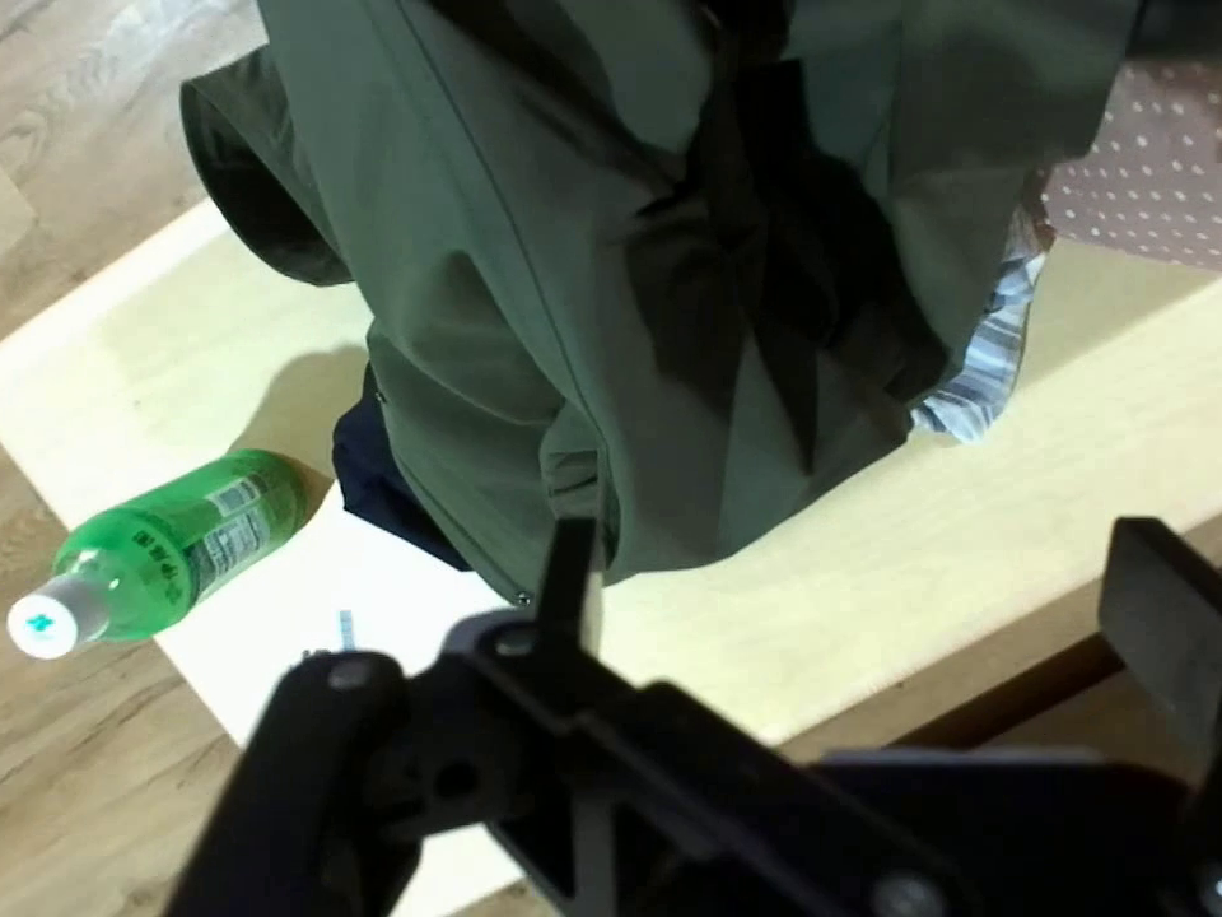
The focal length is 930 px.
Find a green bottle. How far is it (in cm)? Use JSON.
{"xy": [186, 549], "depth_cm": 46.8}
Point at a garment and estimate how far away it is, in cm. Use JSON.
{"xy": [652, 317], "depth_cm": 29.5}
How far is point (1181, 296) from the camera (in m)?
0.56
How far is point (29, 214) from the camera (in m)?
1.03
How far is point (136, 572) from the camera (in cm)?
44.4
